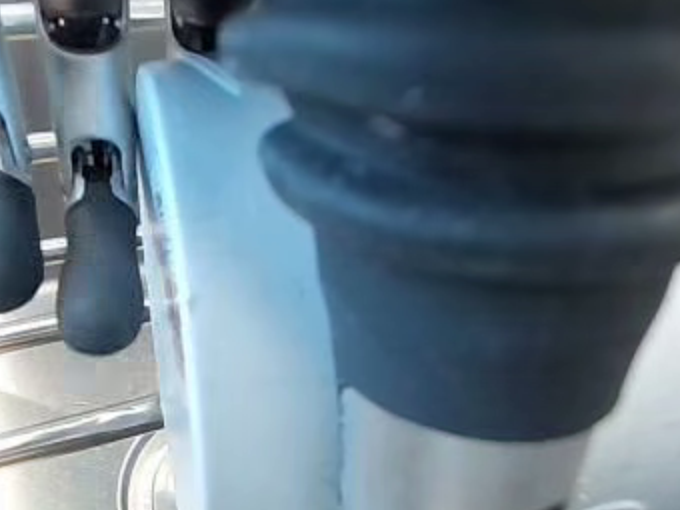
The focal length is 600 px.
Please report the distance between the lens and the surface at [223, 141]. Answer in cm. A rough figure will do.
Approximately 9 cm.
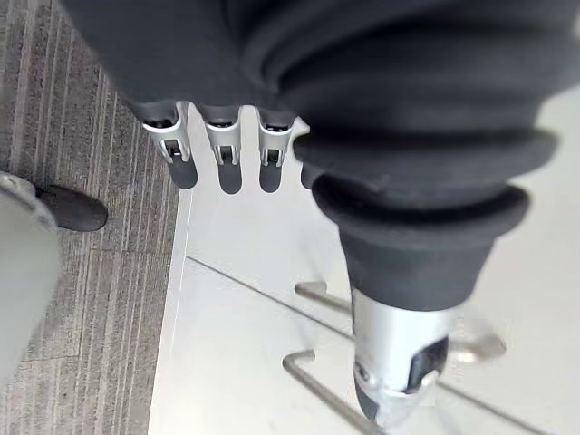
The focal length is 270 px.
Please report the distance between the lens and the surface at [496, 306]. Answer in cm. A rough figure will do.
Approximately 14 cm.
